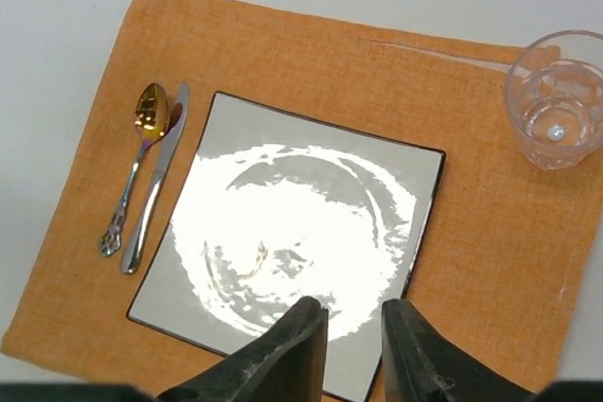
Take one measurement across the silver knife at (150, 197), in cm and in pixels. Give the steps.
Physical span ≈ 18.1 cm
Edge pixels: (126, 272), (187, 88)
Span in the image = √((187 − 126)² + (272 − 88)²) = 194 px
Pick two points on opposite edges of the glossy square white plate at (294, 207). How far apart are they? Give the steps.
Physical span ≈ 21.6 cm
Edge pixels: (180, 197), (407, 281)
Span in the image = √((407 − 180)² + (281 − 197)²) = 242 px
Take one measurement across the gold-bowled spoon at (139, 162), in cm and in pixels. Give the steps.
Physical span ≈ 15.9 cm
Edge pixels: (115, 251), (160, 85)
Span in the image = √((160 − 115)² + (251 − 85)²) = 172 px
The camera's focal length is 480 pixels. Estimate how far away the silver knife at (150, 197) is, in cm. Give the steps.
Depth = focal length × physical span ÷ span in the image = 480 × 18.1 ÷ 194 = 44.8 cm
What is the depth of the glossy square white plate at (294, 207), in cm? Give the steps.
Depth = focal length × physical span ÷ span in the image = 480 × 21.6 ÷ 242 = 42.8 cm
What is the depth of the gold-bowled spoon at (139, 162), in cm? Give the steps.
Depth = focal length × physical span ÷ span in the image = 480 × 15.9 ÷ 172 = 44.4 cm
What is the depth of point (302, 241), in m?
0.410
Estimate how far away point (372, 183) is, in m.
0.413
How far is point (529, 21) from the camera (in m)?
0.431
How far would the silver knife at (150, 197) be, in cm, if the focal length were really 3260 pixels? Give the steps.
Depth = focal length × physical span ÷ span in the image = 3260 × 18.1 ÷ 194 = 304.2 cm
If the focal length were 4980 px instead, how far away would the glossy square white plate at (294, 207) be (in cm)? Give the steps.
Depth = focal length × physical span ÷ span in the image = 4980 × 21.6 ÷ 242 = 444.5 cm
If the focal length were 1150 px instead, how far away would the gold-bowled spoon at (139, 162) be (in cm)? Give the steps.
Depth = focal length × physical span ÷ span in the image = 1150 × 15.9 ÷ 172 = 106.3 cm
